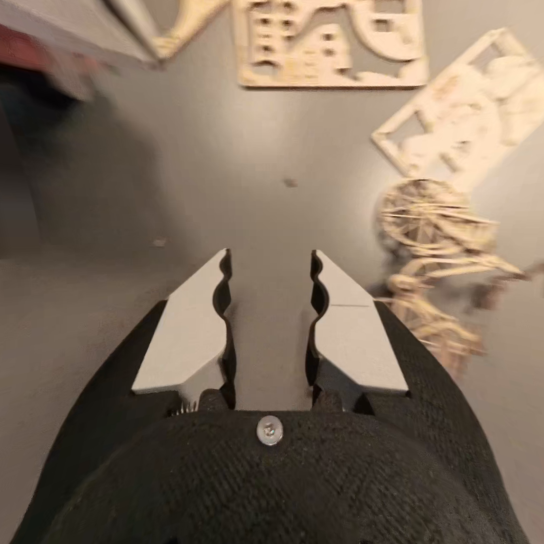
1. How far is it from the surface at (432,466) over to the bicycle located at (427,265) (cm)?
They're about 19.2 cm apart.
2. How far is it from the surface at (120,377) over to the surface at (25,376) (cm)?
They're about 19.6 cm apart.
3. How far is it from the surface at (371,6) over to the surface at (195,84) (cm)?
They're about 18.1 cm apart.
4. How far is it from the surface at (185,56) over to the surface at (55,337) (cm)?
They're about 25.9 cm apart.
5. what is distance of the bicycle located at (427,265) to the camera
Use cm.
Somewhere near 20.0 cm.
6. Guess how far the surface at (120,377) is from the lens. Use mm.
The camera is 65 mm from the surface at (120,377).
